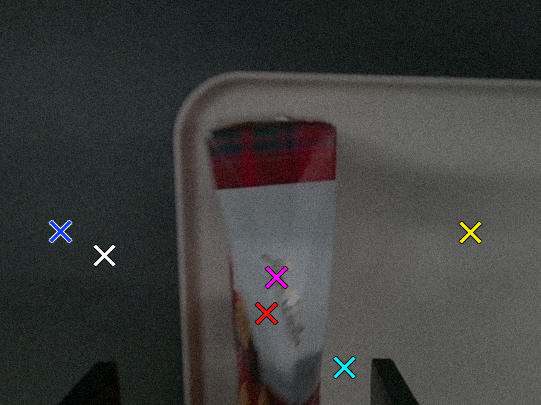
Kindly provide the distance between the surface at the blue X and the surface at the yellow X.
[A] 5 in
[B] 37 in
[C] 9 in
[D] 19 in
[C] 9 in
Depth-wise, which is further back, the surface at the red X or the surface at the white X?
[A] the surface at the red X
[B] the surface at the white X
[B] the surface at the white X
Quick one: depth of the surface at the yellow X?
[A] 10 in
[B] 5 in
[A] 10 in
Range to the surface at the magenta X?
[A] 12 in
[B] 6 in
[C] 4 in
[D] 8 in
[B] 6 in
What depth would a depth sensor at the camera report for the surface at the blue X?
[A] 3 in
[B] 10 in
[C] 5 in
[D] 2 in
[B] 10 in
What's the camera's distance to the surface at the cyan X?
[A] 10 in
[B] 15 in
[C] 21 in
[A] 10 in
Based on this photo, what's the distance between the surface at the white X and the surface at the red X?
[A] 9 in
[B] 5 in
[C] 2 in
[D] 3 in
[B] 5 in
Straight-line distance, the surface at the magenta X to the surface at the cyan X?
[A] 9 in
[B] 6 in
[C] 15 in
[B] 6 in
